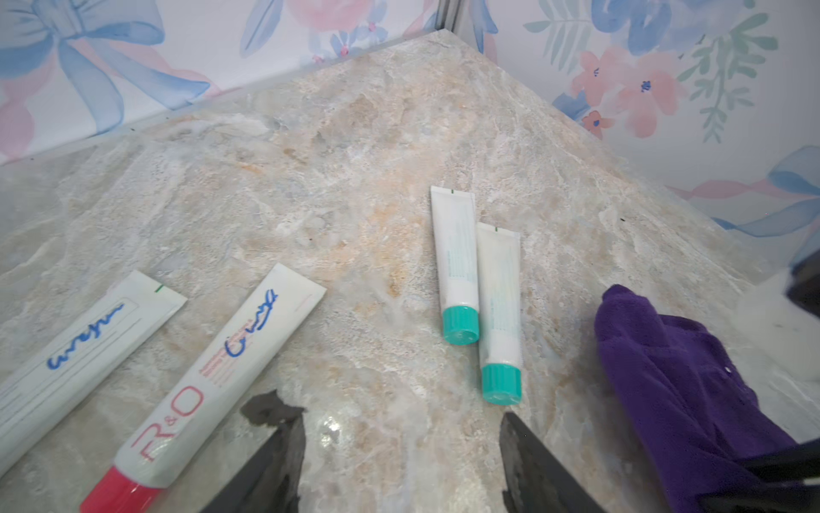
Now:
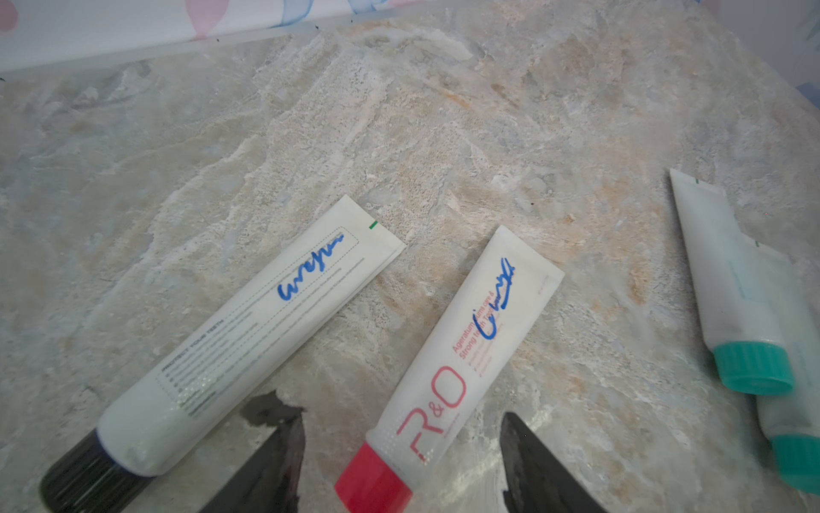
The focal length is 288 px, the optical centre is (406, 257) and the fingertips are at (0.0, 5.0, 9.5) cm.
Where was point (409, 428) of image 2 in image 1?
[142, 440]
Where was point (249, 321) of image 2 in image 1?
[13, 394]
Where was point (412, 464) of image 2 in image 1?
[141, 466]
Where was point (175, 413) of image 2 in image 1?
out of view
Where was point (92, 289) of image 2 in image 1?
out of view
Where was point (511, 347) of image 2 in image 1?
[261, 358]
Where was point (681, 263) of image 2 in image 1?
[435, 257]
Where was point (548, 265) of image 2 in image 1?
[313, 285]
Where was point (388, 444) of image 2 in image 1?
[125, 457]
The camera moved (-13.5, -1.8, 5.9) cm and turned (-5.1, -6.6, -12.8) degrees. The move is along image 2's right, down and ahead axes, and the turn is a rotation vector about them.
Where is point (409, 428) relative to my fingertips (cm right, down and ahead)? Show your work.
In image 1: (142, 440)
Lens distortion: small
Corrected for the turn = (142, 440) rotated by (5.1, 6.6, 12.8) degrees = (180, 341)
Disparity in x = 180 - 409 = -229 px
Pixels from centre = 180 - 406 = -226 px
Depth = (focal length * move right - pixels from centre * move ahead) / disparity = (288 * (-13.5) - (-226) * 5.9) / (-229) = (-3888 - (-1333.4)) / (-229) = -2554.6 / (-229) = 11.2 cm
Right of the camera ≈ 0.1 cm
Down from the camera ≈ 6.2 cm
Offset = (right, down, depth) - fingertips = (0.1, 6.2, 11.2) - (0.0, 5.0, 9.5) = (0.1, 1.2, 1.7) cm
Between the fingers? no
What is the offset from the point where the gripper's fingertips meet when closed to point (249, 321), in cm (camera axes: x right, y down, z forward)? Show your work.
In image 1: (13, 394)
Lens distortion: small
Corrected for the turn = (13, 394) rotated by (5.1, 6.6, 12.8) degrees = (88, 276)
Disparity in x = 88 - 249 = -161 px
Pixels from centre = 88 - 406 = -318 px
Depth = (focal length * move right - pixels from centre * move ahead) / disparity = (288 * (-13.5) - (-318) * 5.9) / (-161) = (-3888 - (-1876.2)) / (-161) = -2011.8 / (-161) = 12.5 cm
Right of the camera ≈ -6.8 cm
Down from the camera ≈ 2.6 cm
Offset = (right, down, depth) - fingertips = (-6.8, 2.6, 12.5) - (0.0, 5.0, 9.5) = (-6.8, -2.4, 3.0) cm
Between the fingers? no
